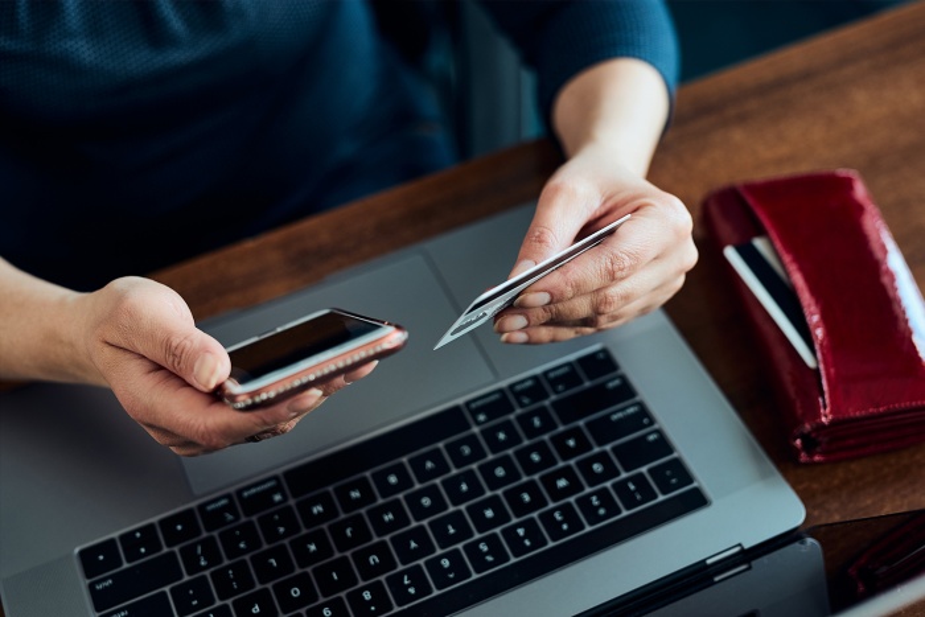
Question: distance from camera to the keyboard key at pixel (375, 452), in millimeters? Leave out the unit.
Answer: 679

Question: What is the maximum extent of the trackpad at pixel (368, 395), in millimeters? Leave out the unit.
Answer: 149

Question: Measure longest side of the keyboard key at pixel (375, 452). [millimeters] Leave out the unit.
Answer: 87

